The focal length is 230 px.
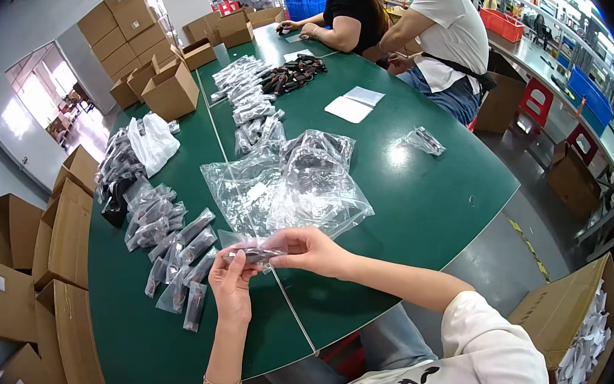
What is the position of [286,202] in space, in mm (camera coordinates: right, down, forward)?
(-42, 21, 465)

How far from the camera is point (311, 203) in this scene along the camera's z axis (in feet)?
1.48

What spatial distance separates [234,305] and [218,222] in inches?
8.62

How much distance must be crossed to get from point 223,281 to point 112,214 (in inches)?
20.30

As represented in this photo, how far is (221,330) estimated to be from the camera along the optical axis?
288mm

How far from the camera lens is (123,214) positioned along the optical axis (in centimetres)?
51.7

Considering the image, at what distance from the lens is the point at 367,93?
60.3cm

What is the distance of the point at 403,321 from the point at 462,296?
202 millimetres

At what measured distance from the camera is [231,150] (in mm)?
586

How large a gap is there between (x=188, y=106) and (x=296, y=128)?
443 mm

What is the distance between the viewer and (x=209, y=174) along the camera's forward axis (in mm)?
487

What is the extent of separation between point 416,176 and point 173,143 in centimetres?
65.6

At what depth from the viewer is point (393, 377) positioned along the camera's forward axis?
0.33 metres

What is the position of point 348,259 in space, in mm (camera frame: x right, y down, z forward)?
(58, 93, 304)

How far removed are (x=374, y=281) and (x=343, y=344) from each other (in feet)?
2.84

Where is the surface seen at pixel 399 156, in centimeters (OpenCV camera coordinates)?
(20.6, -7.8, 47.6)

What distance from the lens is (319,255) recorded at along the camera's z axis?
1.014ft

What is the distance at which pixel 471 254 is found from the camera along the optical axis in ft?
3.17
